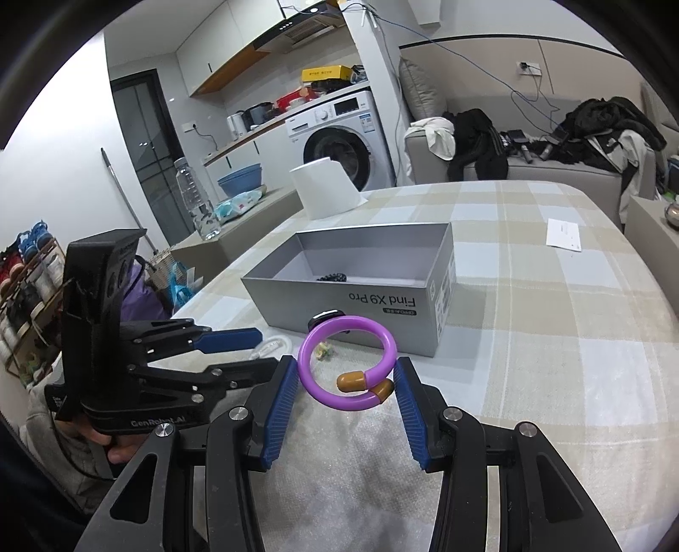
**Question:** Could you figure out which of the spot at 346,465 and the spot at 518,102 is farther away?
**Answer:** spot at 518,102

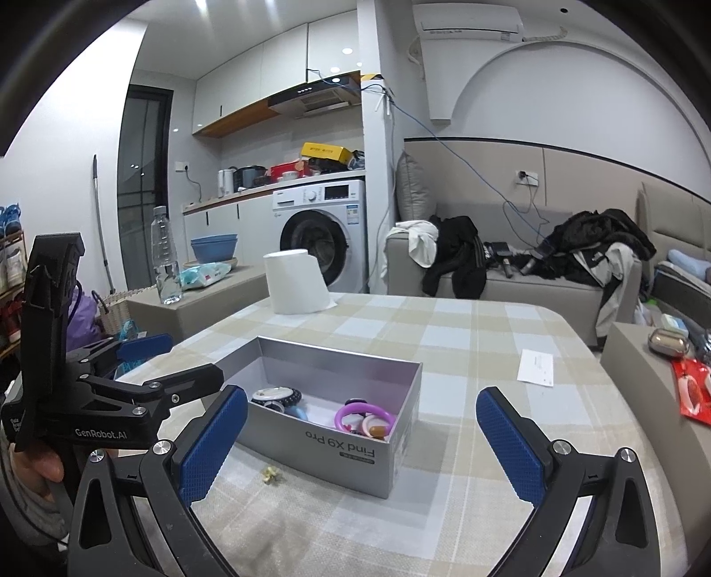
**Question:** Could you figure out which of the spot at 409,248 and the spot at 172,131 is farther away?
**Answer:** spot at 172,131

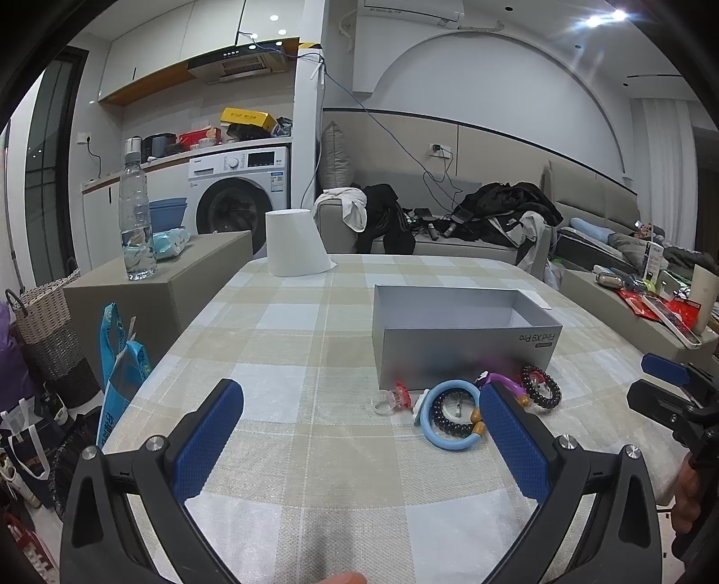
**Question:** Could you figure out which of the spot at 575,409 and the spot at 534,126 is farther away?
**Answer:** spot at 534,126

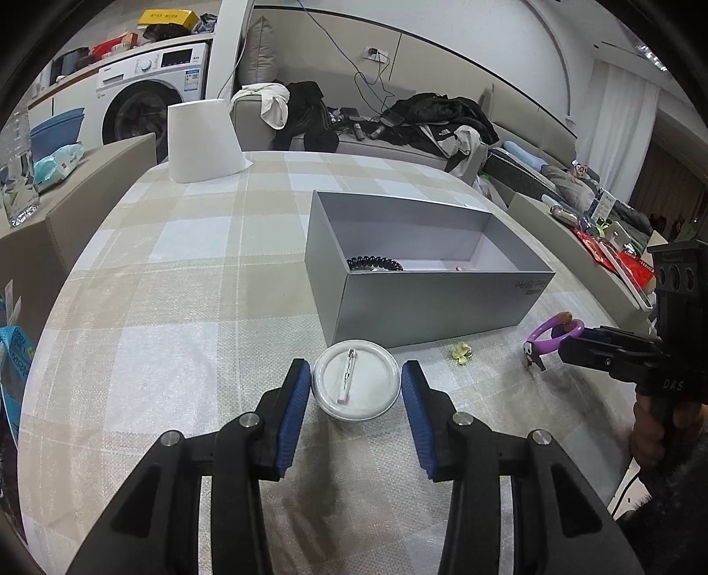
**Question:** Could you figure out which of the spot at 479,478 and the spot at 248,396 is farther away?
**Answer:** spot at 248,396

